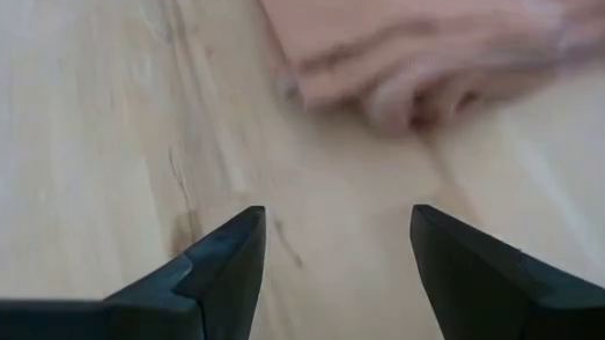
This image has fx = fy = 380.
The spot at pixel [437, 189] sits 18.7 cm from the camera.
In this image, the depth of the spot at pixel [523, 289] is roughly 6.2 cm.
From where the picture was taken, the spot at pixel [363, 274] is about 17.2 cm away.
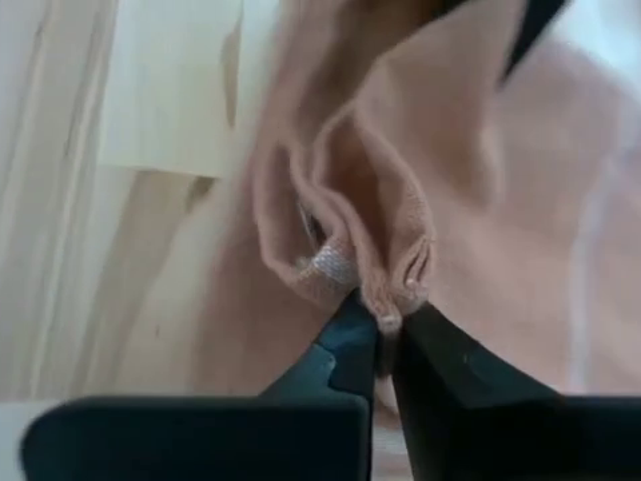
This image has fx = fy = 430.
The spot at pixel [99, 290] sits 13.5 cm from the camera.
In this image, the depth of the spot at pixel [630, 124] is roughly 23.9 cm.
From where the picture was taken, the spot at pixel [92, 366] is about 13.0 cm away.
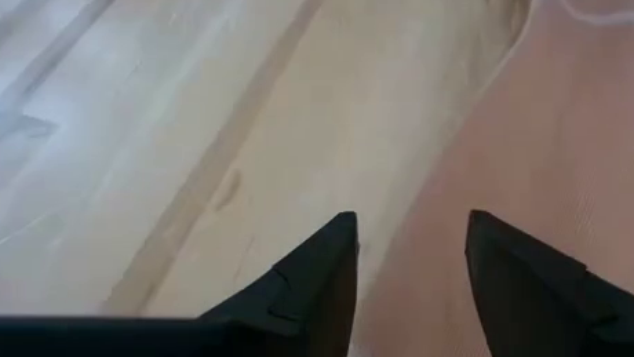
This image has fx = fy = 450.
The spot at pixel [120, 7] sits 26.3 cm from the camera.
In this image, the depth of the spot at pixel [236, 131] is roughly 20.0 cm.
From where the picture was taken, the spot at pixel [164, 97] is about 21.8 cm away.
